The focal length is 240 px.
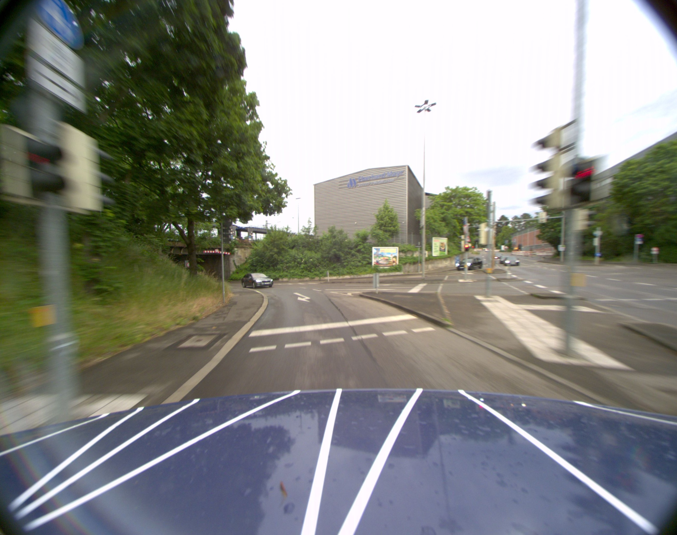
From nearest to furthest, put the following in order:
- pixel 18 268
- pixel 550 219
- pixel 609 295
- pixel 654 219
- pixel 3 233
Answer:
pixel 550 219, pixel 18 268, pixel 3 233, pixel 609 295, pixel 654 219

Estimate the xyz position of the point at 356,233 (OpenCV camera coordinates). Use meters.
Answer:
(3.05, -6.66, 43.04)

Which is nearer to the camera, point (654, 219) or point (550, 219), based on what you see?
point (550, 219)

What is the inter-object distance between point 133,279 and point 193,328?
12.2 ft

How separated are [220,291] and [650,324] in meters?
14.8

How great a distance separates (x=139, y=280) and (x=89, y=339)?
155 inches

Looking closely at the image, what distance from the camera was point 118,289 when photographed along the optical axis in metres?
6.30

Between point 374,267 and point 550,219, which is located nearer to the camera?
point 550,219

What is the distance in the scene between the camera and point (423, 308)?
8523 millimetres

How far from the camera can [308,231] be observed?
119 feet

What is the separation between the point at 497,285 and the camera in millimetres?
15974

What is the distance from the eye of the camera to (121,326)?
5.49m

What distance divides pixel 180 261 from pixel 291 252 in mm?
22052

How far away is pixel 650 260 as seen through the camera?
103 ft

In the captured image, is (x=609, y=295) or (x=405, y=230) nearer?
(x=609, y=295)

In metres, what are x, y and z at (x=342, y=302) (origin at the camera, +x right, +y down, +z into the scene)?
(0.11, 1.49, 11.12)

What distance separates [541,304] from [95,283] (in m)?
13.7

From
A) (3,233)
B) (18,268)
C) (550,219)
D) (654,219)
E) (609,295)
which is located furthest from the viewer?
(654,219)

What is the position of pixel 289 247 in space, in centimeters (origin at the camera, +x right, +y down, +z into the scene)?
(-780, -348, 3680)

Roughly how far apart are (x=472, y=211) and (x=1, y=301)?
163 feet

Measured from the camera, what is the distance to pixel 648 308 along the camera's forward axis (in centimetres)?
753

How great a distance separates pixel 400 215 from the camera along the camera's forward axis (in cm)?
3923

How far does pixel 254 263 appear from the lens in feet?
118
